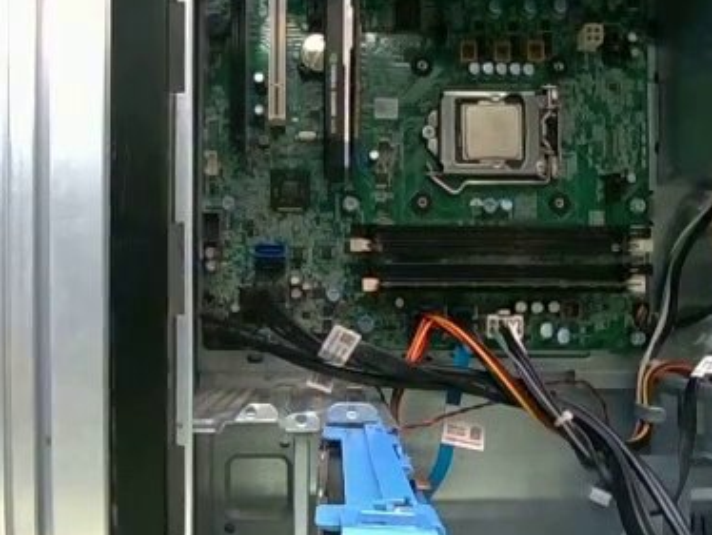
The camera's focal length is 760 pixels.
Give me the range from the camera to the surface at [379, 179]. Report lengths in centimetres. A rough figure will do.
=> 41 cm
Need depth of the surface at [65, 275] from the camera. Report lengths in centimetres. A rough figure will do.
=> 42 cm
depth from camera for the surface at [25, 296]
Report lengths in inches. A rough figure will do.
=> 16 in
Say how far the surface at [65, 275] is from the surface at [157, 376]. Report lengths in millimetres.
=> 201 mm
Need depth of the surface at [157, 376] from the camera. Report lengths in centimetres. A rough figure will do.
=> 25 cm
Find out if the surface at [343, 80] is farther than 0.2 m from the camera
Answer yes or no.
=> Yes
